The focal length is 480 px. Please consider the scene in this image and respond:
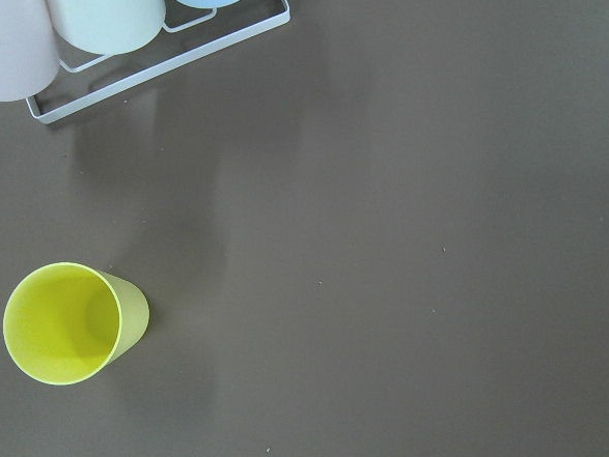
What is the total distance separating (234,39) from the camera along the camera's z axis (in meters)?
0.405

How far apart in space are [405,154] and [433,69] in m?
0.076

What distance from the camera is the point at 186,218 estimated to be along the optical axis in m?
0.389

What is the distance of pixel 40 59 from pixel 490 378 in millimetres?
380

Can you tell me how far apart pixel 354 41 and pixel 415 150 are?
105mm

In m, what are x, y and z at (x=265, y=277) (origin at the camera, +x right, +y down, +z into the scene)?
(-0.031, 0.039, 0.382)

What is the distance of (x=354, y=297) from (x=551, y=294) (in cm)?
15.3

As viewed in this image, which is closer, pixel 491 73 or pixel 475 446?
pixel 475 446

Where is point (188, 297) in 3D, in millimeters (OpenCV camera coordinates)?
(-92, 55, 381)

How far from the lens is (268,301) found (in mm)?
380

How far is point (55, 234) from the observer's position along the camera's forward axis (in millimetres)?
390

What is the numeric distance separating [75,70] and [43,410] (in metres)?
0.277

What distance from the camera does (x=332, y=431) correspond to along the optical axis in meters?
0.367

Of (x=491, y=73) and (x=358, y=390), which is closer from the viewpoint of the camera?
(x=358, y=390)

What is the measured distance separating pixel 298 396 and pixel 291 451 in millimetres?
41

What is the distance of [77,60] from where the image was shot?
1.330 ft

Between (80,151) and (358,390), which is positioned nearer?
(358,390)

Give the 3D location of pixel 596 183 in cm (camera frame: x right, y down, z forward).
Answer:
(23.2, -3.5, 38.6)

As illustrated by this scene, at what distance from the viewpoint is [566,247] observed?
381mm

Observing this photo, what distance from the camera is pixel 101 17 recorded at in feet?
0.934

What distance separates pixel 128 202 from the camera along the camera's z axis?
1.285 ft
